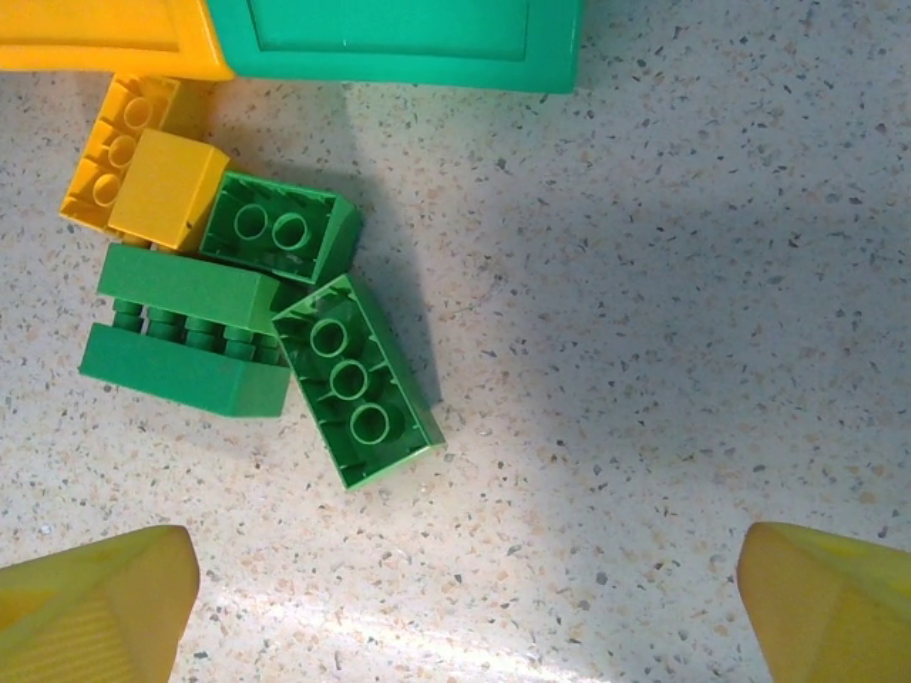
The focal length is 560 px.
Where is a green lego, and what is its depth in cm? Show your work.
Position in the image: (362, 392)
Endpoints: (312, 294), (395, 464)
Span in the image = √((395 - 312)² + (464 - 294)²) = 189 px
Actual span ≈ 6.3 cm
Depth = focal length × actual span / span in the image = 560 × 6.3 / 189 = 18.7 cm
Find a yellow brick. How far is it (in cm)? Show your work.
Position in the image: (165, 199)
Endpoints: (150, 240), (188, 139)
Span in the image = √((188 - 150)² + (240 - 139)²) = 108 px
Actual span ≈ 3.8 cm
Depth = focal length × actual span / span in the image = 560 × 3.8 / 108 = 19.7 cm
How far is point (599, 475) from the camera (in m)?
0.180
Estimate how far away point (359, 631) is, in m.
0.191
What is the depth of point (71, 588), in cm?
6.9
